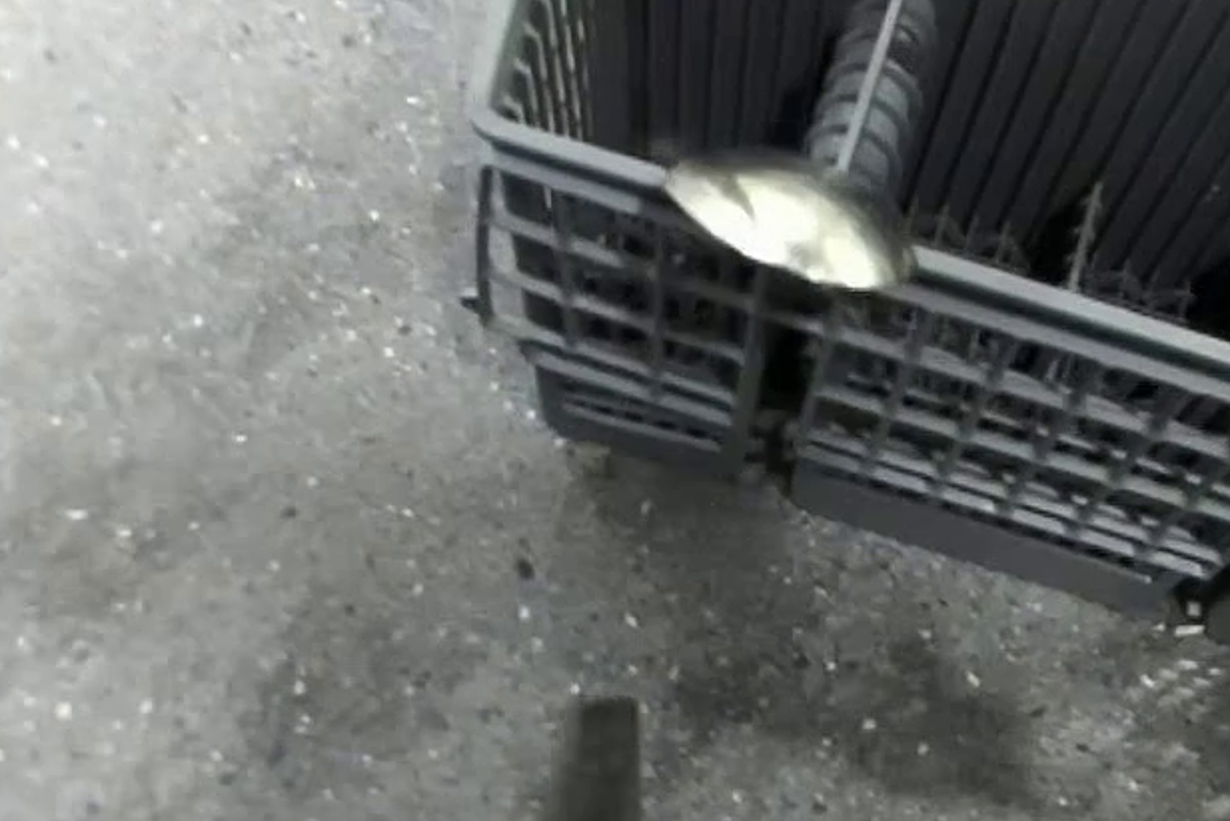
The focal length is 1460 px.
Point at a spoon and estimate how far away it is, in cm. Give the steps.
Position in the image: (795, 222)
Opposite edges: (670, 170), (906, 257)
Apparent span = sqrt((906 - 670)^2 + (257 - 170)^2) = 252 px
True span: about 3.6 cm
Depth = focal length * true span / apparent span = 1460 * 3.6 / 252 = 20.9 cm
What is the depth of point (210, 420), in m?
0.34
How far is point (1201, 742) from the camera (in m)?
0.34
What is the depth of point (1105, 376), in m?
0.24
